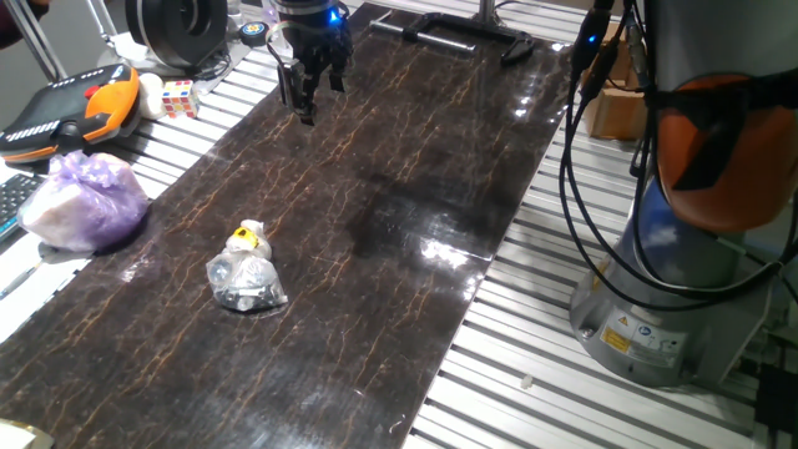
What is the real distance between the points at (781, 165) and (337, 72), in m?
0.57
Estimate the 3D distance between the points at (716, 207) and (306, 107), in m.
0.51
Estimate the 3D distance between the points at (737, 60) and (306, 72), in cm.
50.7
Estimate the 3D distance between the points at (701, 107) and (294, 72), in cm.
46.3
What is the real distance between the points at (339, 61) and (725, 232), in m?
0.53
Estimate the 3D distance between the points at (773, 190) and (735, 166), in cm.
3.6
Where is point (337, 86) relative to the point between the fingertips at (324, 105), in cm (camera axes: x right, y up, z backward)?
1.6, 3.2, -2.2
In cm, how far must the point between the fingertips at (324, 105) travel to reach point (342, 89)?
4.2
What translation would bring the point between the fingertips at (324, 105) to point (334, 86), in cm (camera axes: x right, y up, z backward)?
1.2, 3.3, -2.4
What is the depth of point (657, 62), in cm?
49.2
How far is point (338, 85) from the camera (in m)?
0.85
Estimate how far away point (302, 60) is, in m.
0.73
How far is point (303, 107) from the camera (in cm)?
77.4
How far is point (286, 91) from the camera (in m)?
0.75
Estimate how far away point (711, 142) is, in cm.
46.9
